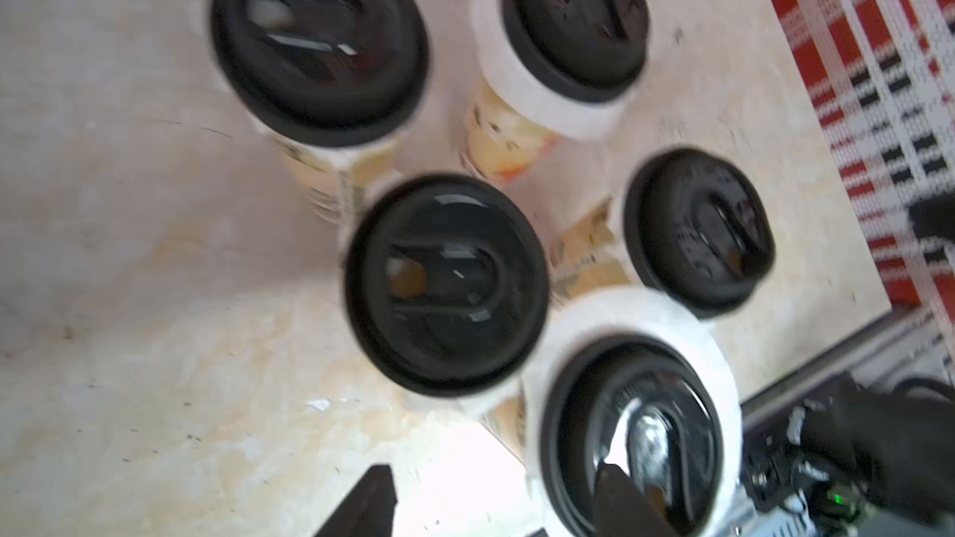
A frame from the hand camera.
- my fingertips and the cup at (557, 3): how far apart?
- I'd put it at 19.2 cm.
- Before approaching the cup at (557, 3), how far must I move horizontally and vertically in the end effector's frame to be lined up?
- It's 3.1 cm right and 10.7 cm up in the gripper's frame.
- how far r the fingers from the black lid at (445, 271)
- I'd put it at 7.7 cm.
